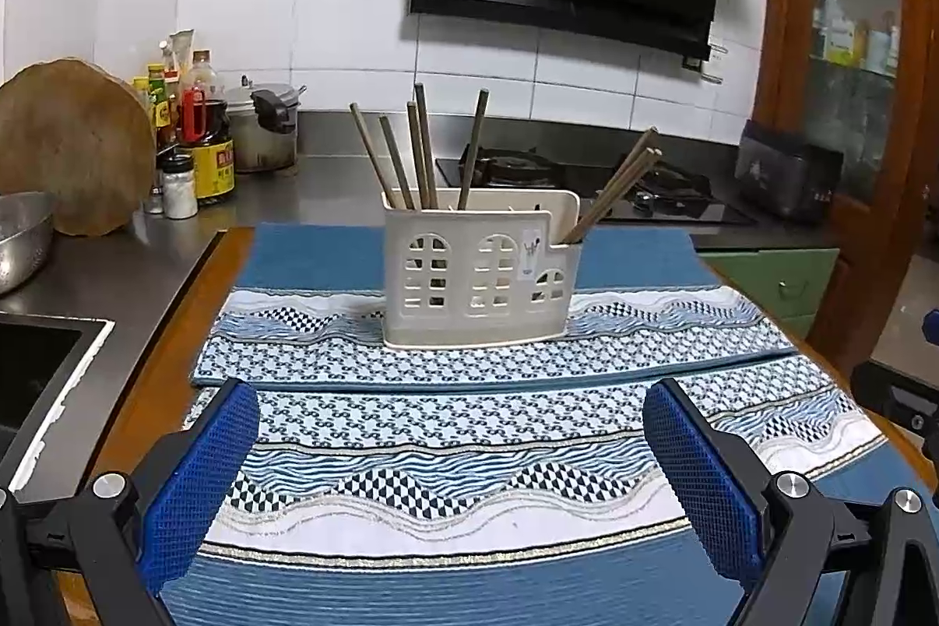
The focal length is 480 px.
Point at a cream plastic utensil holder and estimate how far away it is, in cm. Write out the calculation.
Location: (486, 276)
Endpoints: (385, 268), (577, 268)
Apparent size = 577 - 385 = 192 px
Real size ≈ 18.7 cm
Distance = focal length · real size / apparent size = 480 · 18.7 / 192 = 46.8 cm
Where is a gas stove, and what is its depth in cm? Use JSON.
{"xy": [668, 195], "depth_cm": 110.0}
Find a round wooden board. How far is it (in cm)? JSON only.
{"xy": [66, 128], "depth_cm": 57.4}
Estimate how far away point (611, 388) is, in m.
0.422
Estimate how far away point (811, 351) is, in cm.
48.1
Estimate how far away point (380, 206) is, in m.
0.888
